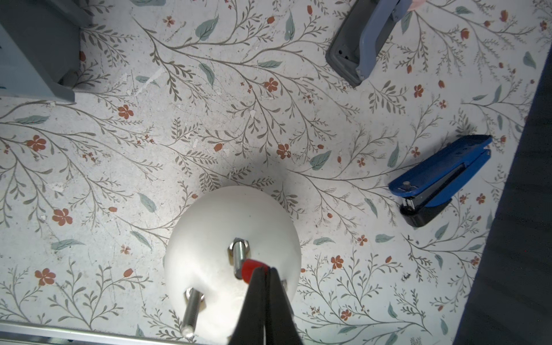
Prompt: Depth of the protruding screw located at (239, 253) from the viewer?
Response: 12.0 cm

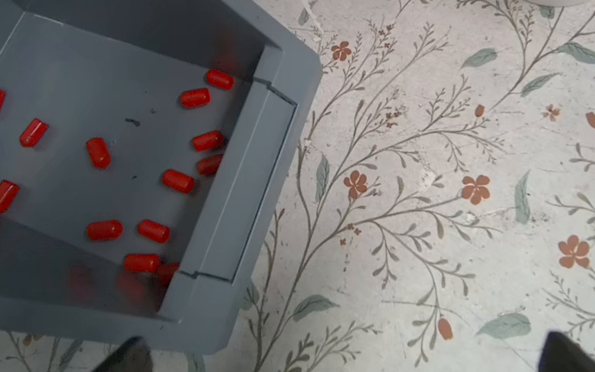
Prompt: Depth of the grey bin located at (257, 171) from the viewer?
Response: 20.3 cm

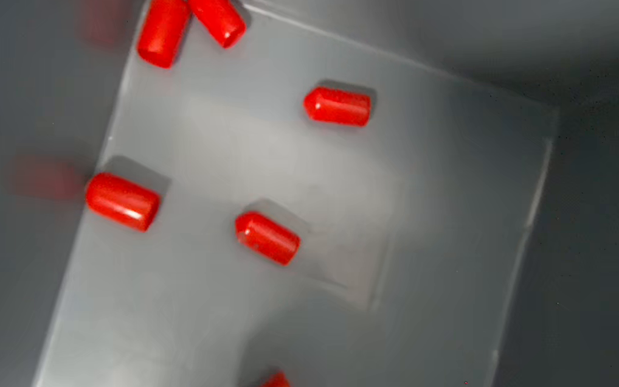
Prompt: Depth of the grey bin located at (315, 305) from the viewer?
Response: 11.8 cm

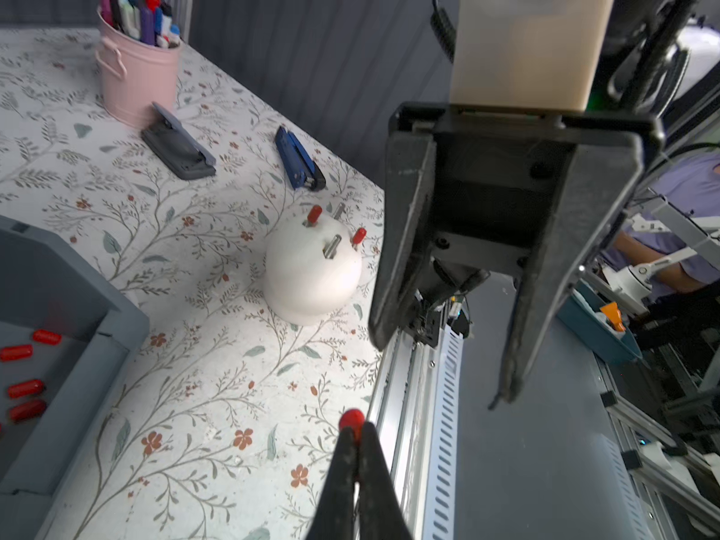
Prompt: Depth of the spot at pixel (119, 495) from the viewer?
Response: 22.0 cm

